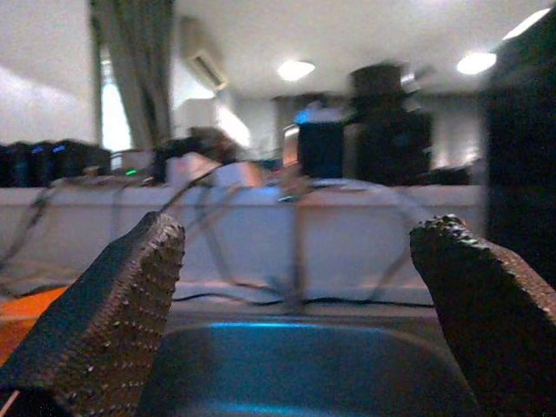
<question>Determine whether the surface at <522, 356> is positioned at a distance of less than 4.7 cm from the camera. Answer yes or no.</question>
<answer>no</answer>
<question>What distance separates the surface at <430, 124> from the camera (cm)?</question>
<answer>The depth is 67.3 cm.</answer>
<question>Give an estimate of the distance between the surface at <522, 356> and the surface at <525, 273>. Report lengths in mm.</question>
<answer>About 16 mm, straight-line.</answer>
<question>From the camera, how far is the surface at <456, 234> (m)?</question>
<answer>0.085 m.</answer>
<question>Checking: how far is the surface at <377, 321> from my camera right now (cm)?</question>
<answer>Approximately 57.6 cm.</answer>
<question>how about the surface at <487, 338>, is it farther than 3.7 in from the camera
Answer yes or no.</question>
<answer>no</answer>
